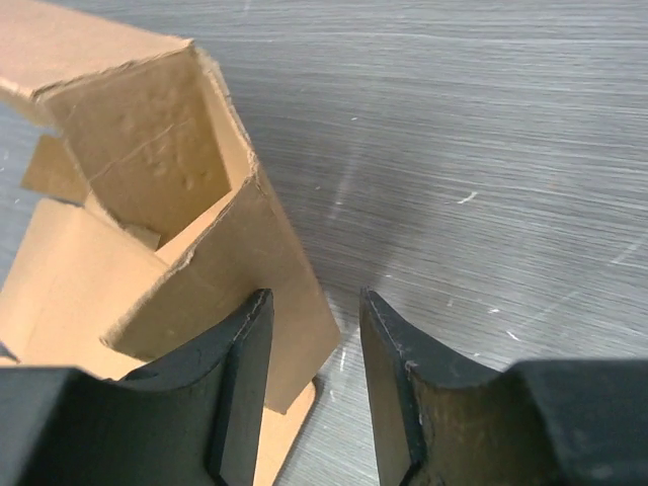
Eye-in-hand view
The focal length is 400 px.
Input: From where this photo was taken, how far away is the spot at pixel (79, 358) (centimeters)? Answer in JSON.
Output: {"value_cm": 36.9}
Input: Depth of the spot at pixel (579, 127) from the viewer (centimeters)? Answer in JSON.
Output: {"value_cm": 23.4}
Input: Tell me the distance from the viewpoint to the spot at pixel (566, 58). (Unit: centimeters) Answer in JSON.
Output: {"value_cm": 24.1}
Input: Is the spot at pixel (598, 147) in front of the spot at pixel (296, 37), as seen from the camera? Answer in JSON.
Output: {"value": true}
